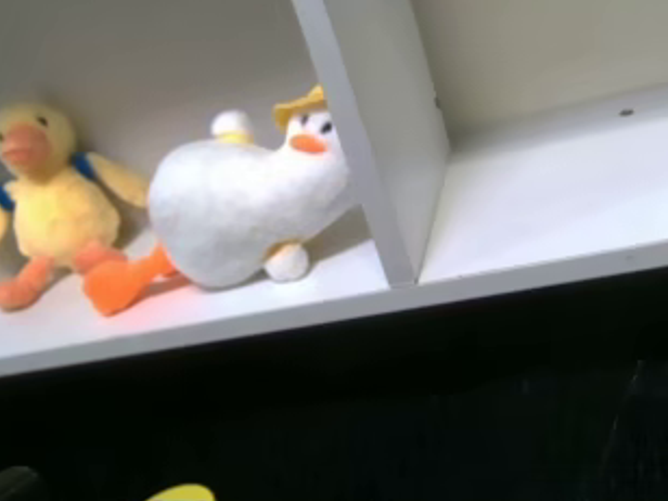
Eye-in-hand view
Input: What distance separates pixel (x=591, y=380) from the camera?
Output: Approximately 14.0 inches
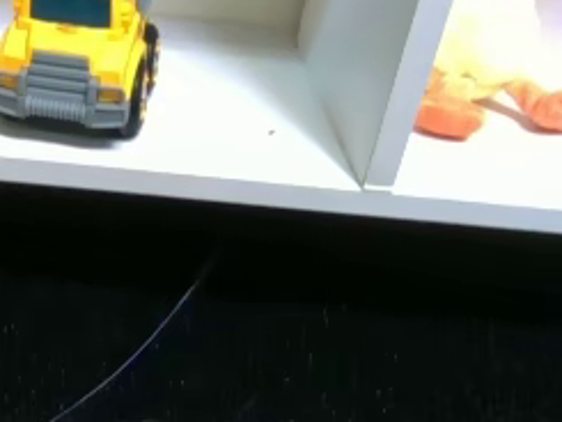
Input: What distance separates pixel (x=255, y=393) from the camera?
Output: Approximately 13.1 inches
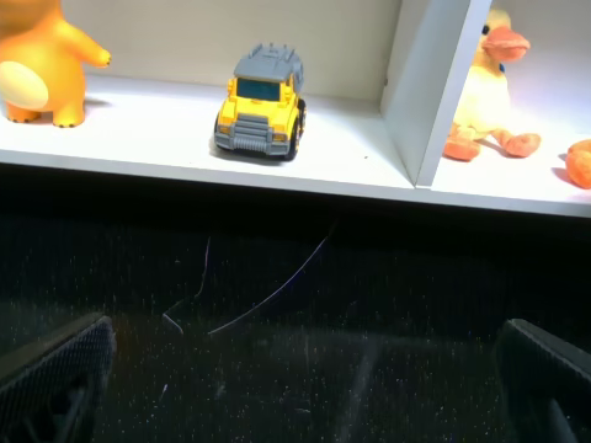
Input: What distance separates pixel (x=578, y=60) from the camera?
Output: Approximately 15.3 inches
